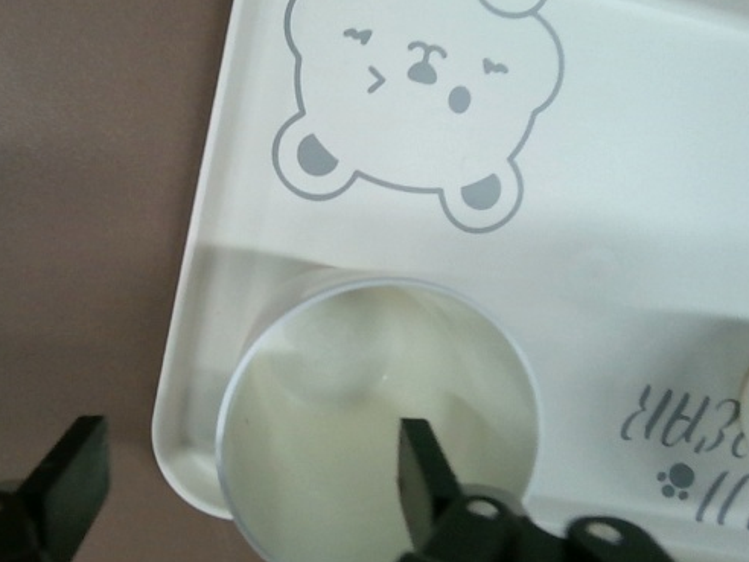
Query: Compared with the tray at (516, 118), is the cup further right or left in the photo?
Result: left
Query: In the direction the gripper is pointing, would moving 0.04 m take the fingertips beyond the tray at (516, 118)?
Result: No.
